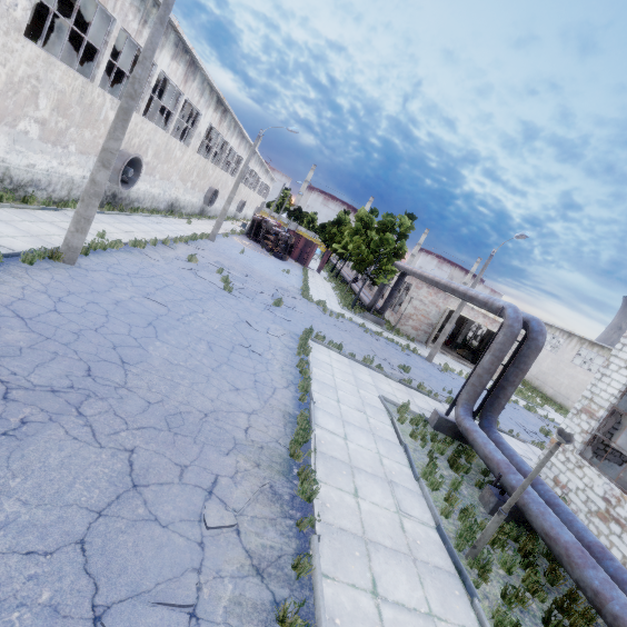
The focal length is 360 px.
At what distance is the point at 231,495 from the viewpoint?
19.4 ft

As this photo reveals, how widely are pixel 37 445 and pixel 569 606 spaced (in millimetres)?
9829

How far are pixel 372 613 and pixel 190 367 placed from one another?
6145 mm

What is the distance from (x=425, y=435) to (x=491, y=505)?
2.67 m

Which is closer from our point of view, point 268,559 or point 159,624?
point 159,624

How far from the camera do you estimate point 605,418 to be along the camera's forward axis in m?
12.1

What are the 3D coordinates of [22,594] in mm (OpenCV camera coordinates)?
(-2790, 2693, 3637)

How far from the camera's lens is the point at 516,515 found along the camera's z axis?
30.7 feet

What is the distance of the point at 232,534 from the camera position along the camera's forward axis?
5292 mm

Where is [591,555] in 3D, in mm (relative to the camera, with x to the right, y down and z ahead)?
(5998, 5185, 7614)

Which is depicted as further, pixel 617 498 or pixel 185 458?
pixel 617 498

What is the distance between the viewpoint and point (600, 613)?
20.5 ft

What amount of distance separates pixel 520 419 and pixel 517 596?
18.3m

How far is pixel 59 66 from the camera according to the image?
12.8m

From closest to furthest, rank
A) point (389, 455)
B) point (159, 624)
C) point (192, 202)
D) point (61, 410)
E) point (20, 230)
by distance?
point (159, 624) < point (61, 410) < point (389, 455) < point (20, 230) < point (192, 202)

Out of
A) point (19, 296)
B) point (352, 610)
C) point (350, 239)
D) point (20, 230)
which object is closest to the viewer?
point (352, 610)

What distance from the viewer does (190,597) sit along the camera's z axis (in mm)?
4220

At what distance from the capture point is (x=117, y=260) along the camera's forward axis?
44.0ft

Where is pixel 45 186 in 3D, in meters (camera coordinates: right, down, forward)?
(-11.15, -5.33, 15.07)

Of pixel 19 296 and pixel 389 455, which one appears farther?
pixel 389 455

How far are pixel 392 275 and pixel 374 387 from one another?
50.3ft

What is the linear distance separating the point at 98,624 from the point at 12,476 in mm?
2102

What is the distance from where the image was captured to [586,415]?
12633mm
